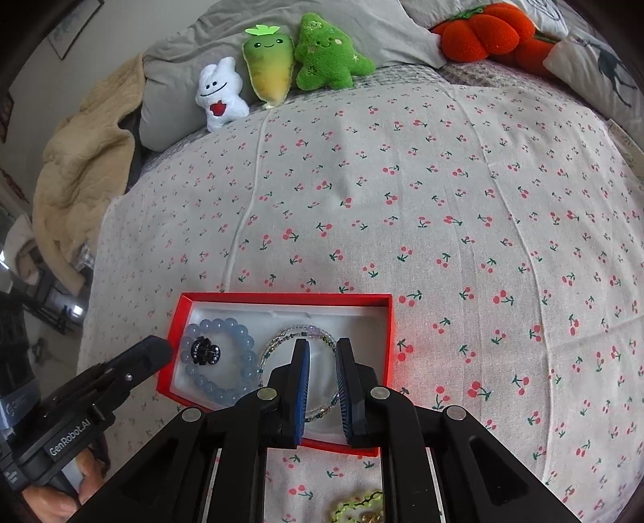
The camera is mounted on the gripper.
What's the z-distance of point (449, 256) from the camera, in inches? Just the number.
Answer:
7.4
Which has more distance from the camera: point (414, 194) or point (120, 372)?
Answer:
point (414, 194)
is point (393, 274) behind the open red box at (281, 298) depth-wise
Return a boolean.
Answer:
true
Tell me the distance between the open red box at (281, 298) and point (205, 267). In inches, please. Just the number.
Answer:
6.0
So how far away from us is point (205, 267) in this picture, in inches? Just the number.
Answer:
10.6
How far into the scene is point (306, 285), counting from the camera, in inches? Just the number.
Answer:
8.6
